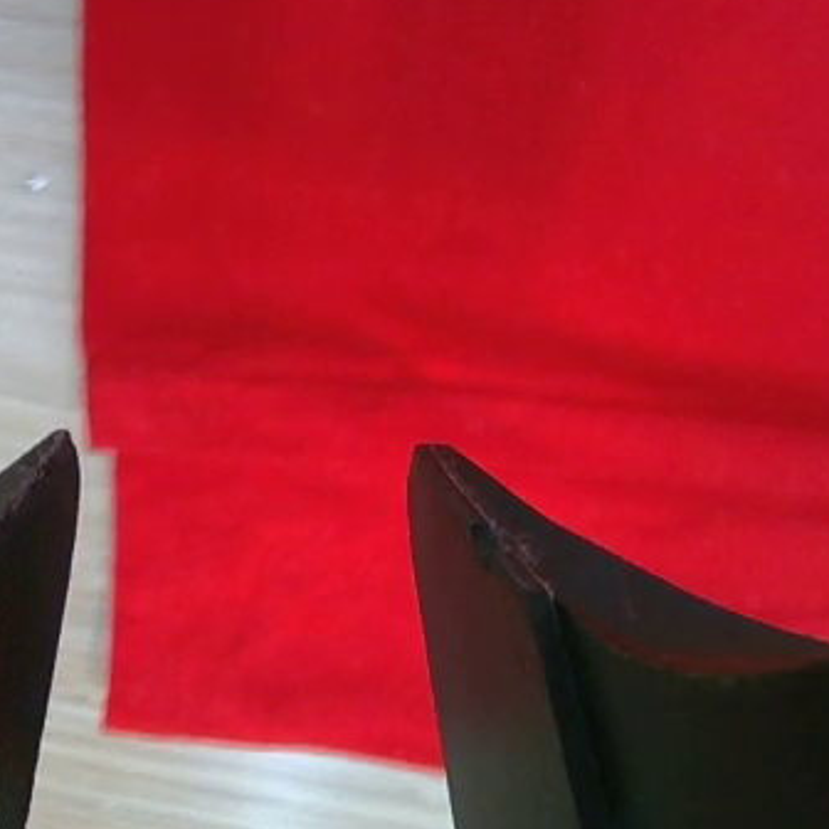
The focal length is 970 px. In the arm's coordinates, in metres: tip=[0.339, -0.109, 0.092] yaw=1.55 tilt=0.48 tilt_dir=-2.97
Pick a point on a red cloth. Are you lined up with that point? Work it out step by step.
Red cloth: at (640, 191)
Spot straight below the gripper: (283, 293)
Offset right in the picture ≈ 0.073 m
Offset up in the picture ≈ 0.026 m
Picture right, in the arm's axes = (cos(yaw), sin(yaw)) = (cos(1.55), sin(1.55)) = (0.021, 1.000)
Picture up, in the arm's axes = (-sin(yaw), cos(yaw)) = (-1.000, 0.021)
Move = offset right × picture right + offset up × picture up = 0.073 × (0.021, 1.000) + 0.026 × (-1.000, 0.021) = (-0.024, 0.074) m
Goal = tip + move = (0.339, -0.109) + (-0.024, 0.074) = (0.315, -0.035) m
Length of the move = √((-0.024)² + 0.074²) = 0.078 m
Lined up (within 0.02 m)? 0.078 ≥ 0.02, so no
